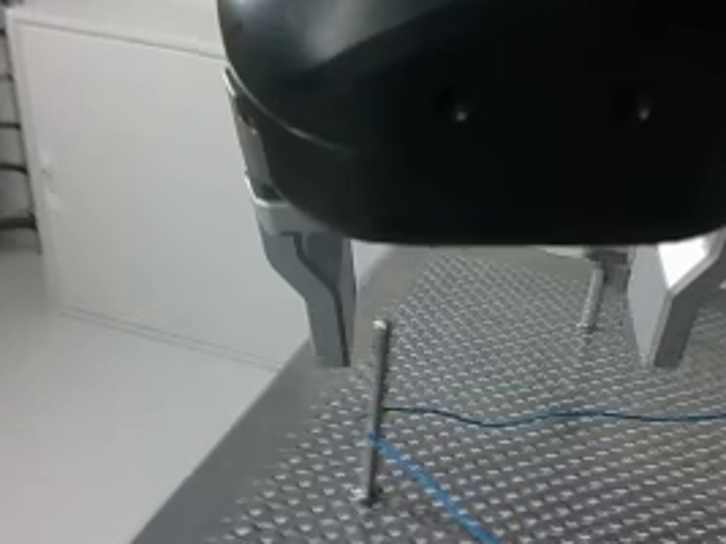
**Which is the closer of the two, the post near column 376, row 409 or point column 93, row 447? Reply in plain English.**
Weighing the post near column 376, row 409 against point column 93, row 447 for camera distance, the nearer is the post near column 376, row 409.

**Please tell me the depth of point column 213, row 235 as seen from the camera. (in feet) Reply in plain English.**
From the lens, point column 213, row 235 is about 5.8 ft away.

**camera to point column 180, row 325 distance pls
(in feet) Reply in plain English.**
Point column 180, row 325 sits 6.3 ft from the camera.

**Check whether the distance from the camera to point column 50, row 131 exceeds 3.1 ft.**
Yes.

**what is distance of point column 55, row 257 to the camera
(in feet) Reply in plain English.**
Along the camera's viewing axis, point column 55, row 257 is 6.5 ft out.

